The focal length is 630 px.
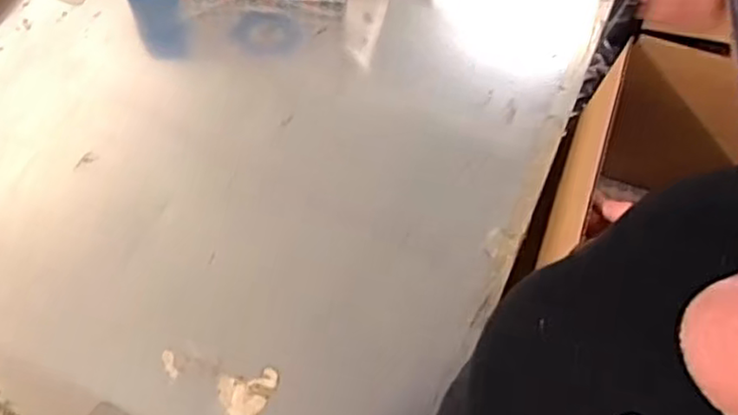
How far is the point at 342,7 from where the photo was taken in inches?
35.33

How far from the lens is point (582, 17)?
38.36 inches

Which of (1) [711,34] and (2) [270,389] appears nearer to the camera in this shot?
(2) [270,389]

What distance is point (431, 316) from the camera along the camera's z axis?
0.714m

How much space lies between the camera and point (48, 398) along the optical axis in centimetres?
64.1

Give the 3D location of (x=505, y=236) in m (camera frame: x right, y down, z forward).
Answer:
(0.150, 0.030, 0.745)

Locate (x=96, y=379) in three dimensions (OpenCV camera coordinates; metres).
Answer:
(-0.285, 0.179, 0.653)

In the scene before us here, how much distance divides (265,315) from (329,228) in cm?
12.3

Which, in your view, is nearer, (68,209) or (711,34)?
(68,209)

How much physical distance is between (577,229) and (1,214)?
0.628 m

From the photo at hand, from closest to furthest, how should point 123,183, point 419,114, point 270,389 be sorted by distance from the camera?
point 270,389
point 123,183
point 419,114

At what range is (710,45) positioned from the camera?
919 mm

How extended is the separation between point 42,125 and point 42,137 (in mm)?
19

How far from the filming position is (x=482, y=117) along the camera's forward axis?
82.0 cm

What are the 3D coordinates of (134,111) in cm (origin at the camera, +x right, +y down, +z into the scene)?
(-30.6, -12.4, 78.7)

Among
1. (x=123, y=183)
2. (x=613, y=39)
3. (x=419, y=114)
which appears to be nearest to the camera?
(x=123, y=183)

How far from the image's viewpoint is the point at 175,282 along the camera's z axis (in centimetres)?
69.7

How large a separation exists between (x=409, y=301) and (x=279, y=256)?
152mm

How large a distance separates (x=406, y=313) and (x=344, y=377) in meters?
0.095

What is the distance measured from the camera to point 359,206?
758 millimetres

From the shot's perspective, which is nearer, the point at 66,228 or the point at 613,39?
the point at 66,228

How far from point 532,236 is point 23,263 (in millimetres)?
575

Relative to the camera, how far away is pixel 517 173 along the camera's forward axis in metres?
0.786
